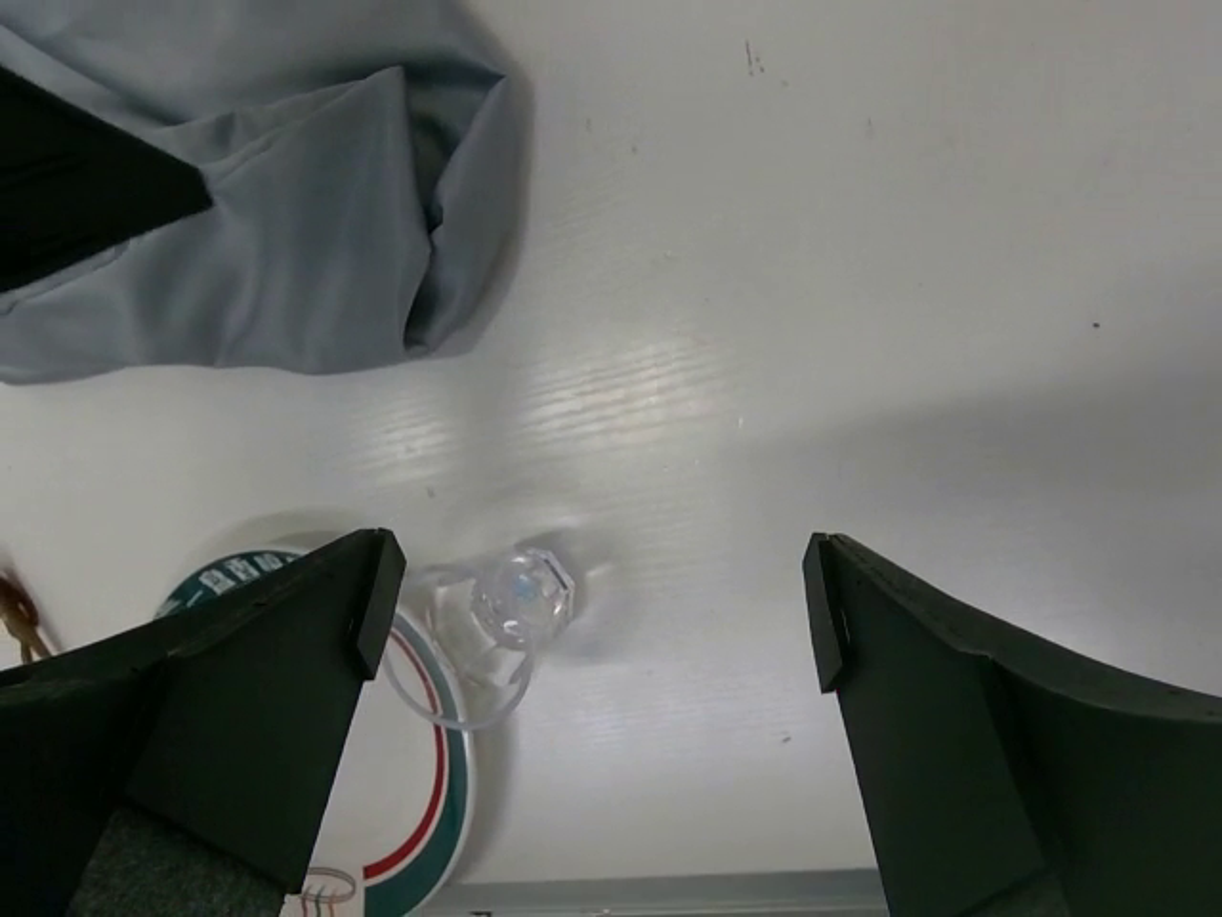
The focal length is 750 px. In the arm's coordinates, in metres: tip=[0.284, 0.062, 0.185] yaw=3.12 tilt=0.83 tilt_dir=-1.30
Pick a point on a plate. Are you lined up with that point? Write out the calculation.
Plate: at (396, 822)
Where the gripper would land if lowered straight down: (740, 465)
Offset right in the picture ≈ -0.171 m
Offset up in the picture ≈ -0.189 m
Picture right, in the arm's axes = (cos(yaw), sin(yaw)) = (cos(3.12), sin(3.12)) = (-1.000, 0.022)
Picture up, in the arm's axes = (-sin(yaw), cos(yaw)) = (-0.022, -1.000)
Move = offset right × picture right + offset up × picture up = -0.171 × (-1.000, 0.022) + (-0.189) × (-0.022, -1.000) = (0.175, 0.185) m
Goal = tip + move = (0.284, 0.062) + (0.175, 0.185) = (0.459, 0.247) m
Length of the move = √(0.175² + 0.185²) = 0.255 m
Lined up (within 0.02 m)? 0.255 ≥ 0.02, so no
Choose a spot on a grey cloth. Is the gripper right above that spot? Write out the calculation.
Grey cloth: at (350, 128)
Where the gripper would land if lowered straight down: (740, 465)
Offset right in the picture ≈ -0.159 m
Offset up in the picture ≈ 0.140 m
Picture right, in the arm's axes = (cos(yaw), sin(yaw)) = (cos(3.12), sin(3.12)) = (-1.000, 0.022)
Picture up, in the arm's axes = (-sin(yaw), cos(yaw)) = (-0.022, -1.000)
Move = offset right × picture right + offset up × picture up = -0.159 × (-1.000, 0.022) + 0.140 × (-0.022, -1.000) = (0.156, -0.143) m
Goal = tip + move = (0.284, 0.062) + (0.156, -0.143) = (0.440, -0.081) m
Length of the move = √(0.156² + (-0.143)²) = 0.212 m
Lined up (within 0.02 m)? 0.212 ≥ 0.02, so no
